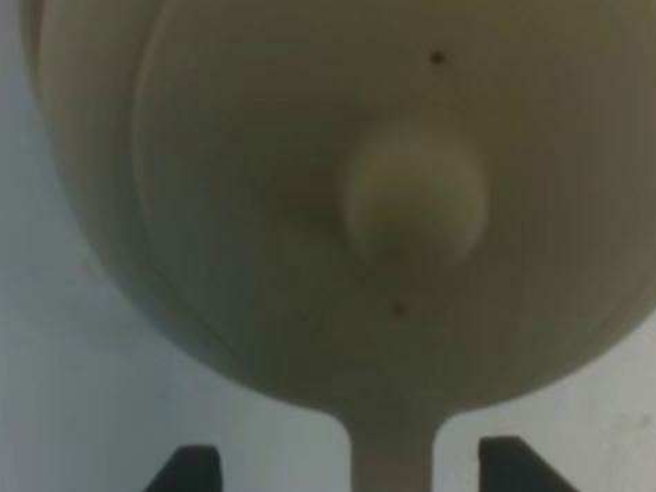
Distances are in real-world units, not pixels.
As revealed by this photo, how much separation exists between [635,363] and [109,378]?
0.359 feet

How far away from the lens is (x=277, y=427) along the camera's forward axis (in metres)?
0.182

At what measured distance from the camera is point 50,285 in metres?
0.167

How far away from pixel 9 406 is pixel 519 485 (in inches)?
4.64

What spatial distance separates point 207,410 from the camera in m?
0.180

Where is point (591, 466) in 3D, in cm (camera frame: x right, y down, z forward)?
(5.8, 4.9, 18.6)

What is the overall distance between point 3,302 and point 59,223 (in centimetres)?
2.1

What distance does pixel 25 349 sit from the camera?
0.566ft

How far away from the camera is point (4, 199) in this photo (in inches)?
6.28

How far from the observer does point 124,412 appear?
179mm

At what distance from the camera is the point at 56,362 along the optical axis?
0.570ft

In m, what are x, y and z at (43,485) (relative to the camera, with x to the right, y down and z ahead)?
(-0.062, 0.052, 0.186)

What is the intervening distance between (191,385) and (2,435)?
0.042 metres

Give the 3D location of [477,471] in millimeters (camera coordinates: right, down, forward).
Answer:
(33, 50, 187)

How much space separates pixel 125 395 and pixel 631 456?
0.361 feet

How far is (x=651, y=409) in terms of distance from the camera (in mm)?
180

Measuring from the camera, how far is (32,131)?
0.155 m
